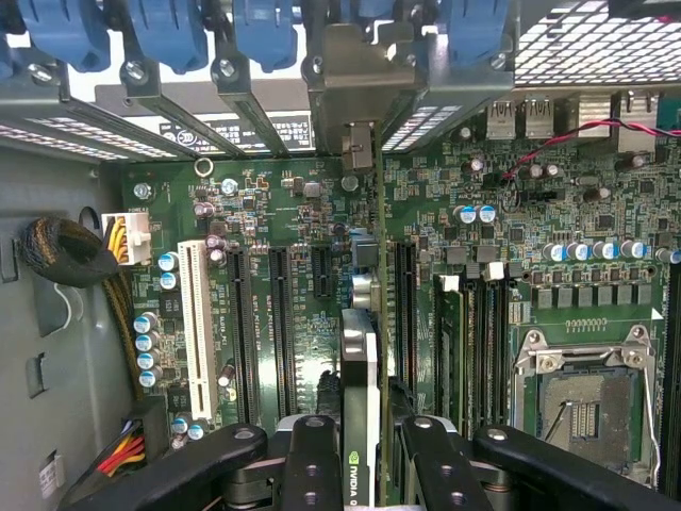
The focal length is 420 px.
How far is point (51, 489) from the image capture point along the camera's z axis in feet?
0.509

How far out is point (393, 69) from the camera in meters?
0.091

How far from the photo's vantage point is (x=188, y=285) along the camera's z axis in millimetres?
197

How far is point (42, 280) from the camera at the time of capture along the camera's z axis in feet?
0.503

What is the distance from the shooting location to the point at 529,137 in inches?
7.52

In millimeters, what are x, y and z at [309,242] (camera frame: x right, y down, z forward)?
(-15, -9, 207)

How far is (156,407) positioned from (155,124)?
0.455 feet

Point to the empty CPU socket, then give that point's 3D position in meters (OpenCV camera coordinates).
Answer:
(580, 404), at (0.128, 0.076, 0.220)

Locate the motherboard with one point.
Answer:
(287, 203)

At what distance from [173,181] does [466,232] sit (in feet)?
0.477

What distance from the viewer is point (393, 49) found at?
9.0 centimetres

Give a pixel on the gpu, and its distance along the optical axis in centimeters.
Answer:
[360,351], 13.2 centimeters

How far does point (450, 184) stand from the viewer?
0.206 m

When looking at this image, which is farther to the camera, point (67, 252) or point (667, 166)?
point (667, 166)

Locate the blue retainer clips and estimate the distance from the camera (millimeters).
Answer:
(265, 27), 80 millimeters

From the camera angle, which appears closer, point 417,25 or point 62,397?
point 417,25

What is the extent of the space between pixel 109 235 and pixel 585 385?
9.63 inches

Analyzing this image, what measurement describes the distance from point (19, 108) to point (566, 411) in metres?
0.258

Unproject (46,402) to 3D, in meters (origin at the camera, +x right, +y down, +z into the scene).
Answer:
(-0.109, 0.053, 0.155)

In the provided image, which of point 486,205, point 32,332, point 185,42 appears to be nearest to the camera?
point 185,42

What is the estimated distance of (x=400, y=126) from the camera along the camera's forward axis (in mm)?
133
